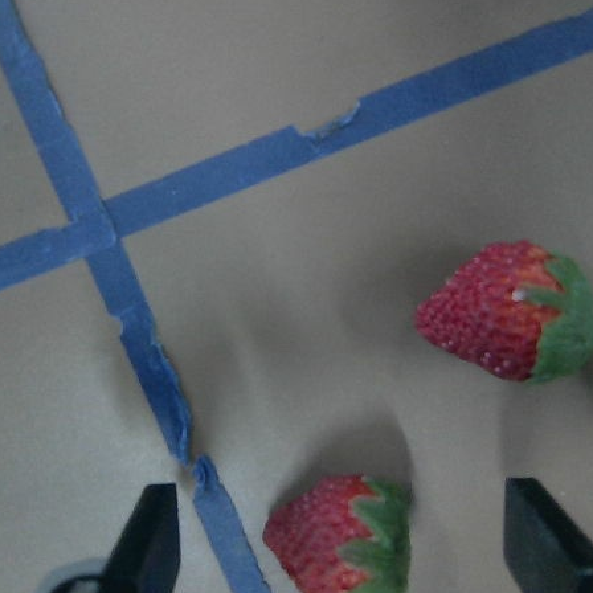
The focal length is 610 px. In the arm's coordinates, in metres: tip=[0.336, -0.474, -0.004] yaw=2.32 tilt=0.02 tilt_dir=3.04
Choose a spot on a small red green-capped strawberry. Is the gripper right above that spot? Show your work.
Small red green-capped strawberry: pixel (515, 313)
Going straight down, the gripper lands at: (338, 502)
Gap right in the image ≈ 0.035 m
Gap up in the image ≈ 0.054 m
Image right, in the arm's axes = (cos(yaw), sin(yaw)) = (cos(2.32), sin(2.32)) = (-0.681, 0.732)
Image up, in the arm's axes = (-sin(yaw), cos(yaw)) = (-0.732, -0.681)
Move = gap right × image right + gap up × image up = 0.035 × (-0.681, 0.732) + 0.054 × (-0.732, -0.681) = (-0.063, -0.011) m
Goal = tip + move = (0.336, -0.474) + (-0.063, -0.011) = (0.273, -0.485) m
Length of the move = √((-0.063)² + (-0.011)²) = 0.064 m
Lined up (within 0.02 m)? 0.064 ≥ 0.02, so no
